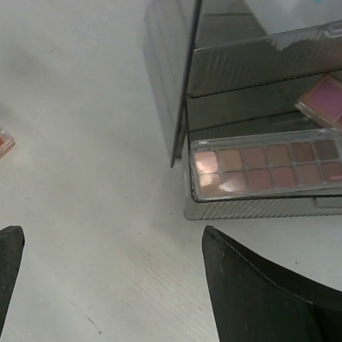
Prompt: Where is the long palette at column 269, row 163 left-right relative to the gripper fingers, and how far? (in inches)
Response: About 5.0in right, I think.

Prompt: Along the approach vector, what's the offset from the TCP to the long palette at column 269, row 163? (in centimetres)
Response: Estimated 12.2cm.

